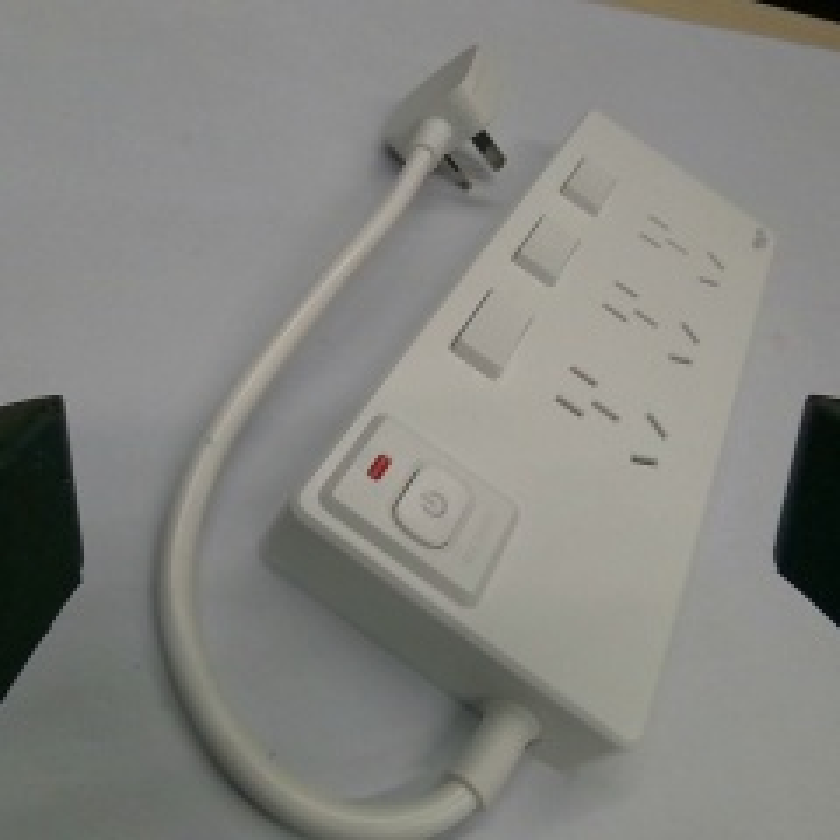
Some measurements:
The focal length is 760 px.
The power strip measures 8.3 centimeters across.
